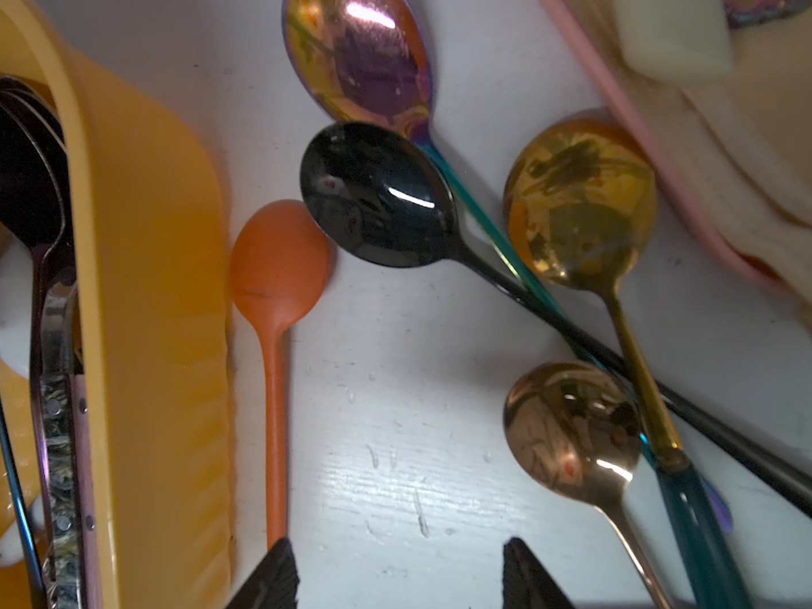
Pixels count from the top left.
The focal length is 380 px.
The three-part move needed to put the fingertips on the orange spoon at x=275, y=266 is forty-two millimetres to the left, forty-nine millimetres up and seventy millimetres forward.
